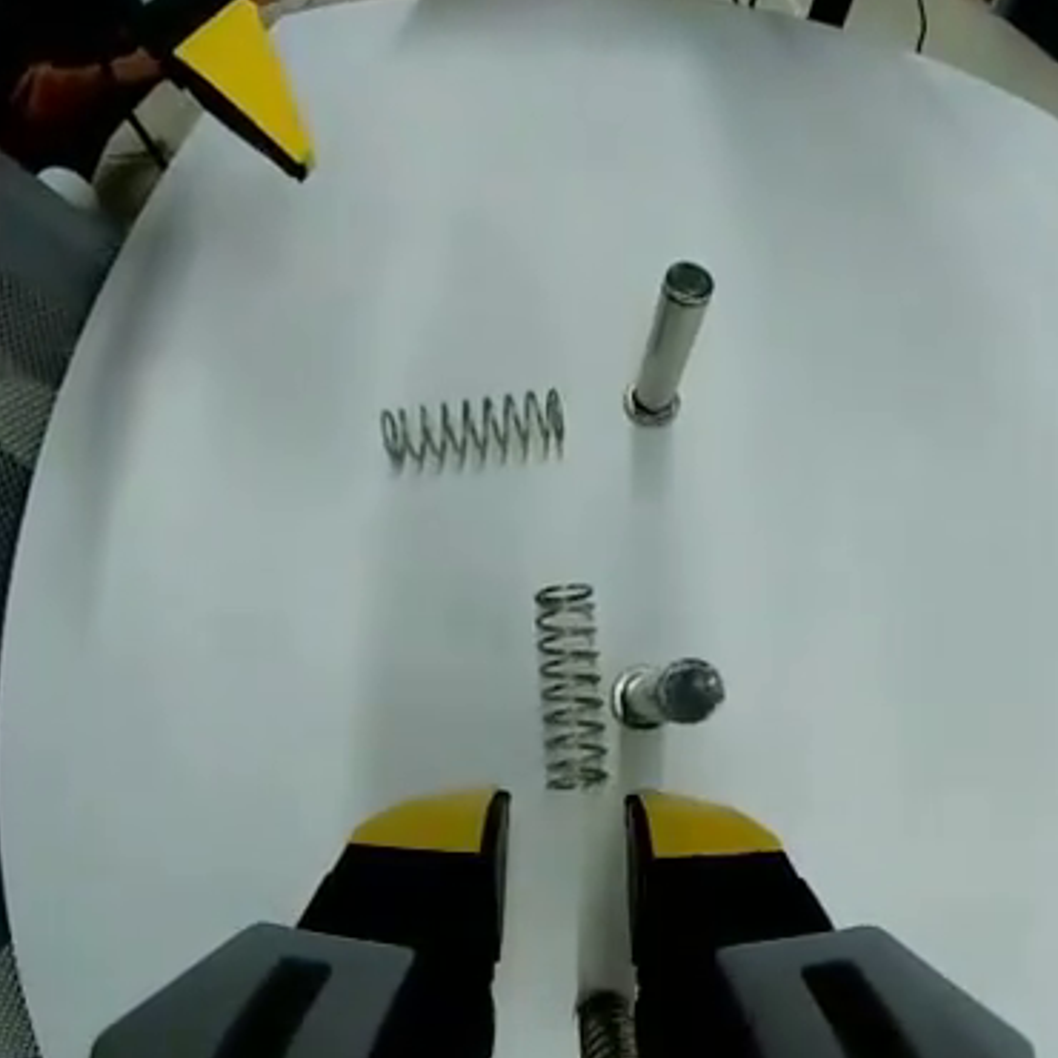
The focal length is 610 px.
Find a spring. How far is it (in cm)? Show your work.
Position in the image: (496, 427)
Opposite edges: (385, 440), (561, 421)
Span in the image = sqrt((561 - 385)^2 + (440 - 421)^2) = 177 px
True span: about 5.3 cm
Distance from the camera = focal length * true span / span in the image = 610 * 5.3 / 177 = 18.3 cm
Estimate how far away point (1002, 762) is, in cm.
14.7
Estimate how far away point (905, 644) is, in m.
0.160
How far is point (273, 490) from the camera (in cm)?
17.2
